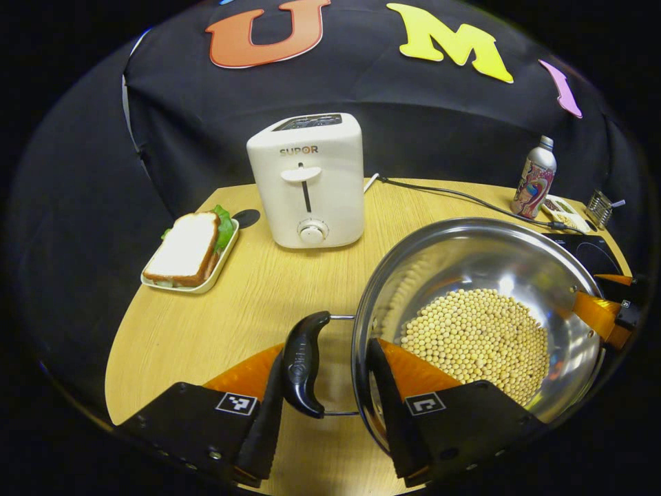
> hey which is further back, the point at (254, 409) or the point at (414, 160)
It would be the point at (414, 160).
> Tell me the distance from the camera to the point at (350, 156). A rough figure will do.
I'd say 7 inches.
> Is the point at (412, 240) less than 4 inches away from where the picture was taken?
no
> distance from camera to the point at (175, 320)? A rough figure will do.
Estimated at 8 inches.
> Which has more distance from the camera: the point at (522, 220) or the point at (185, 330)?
The point at (522, 220) is more distant.
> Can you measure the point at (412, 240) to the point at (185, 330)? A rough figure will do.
Estimated: 10 inches.
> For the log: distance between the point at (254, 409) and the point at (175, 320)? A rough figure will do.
Around 8 inches.
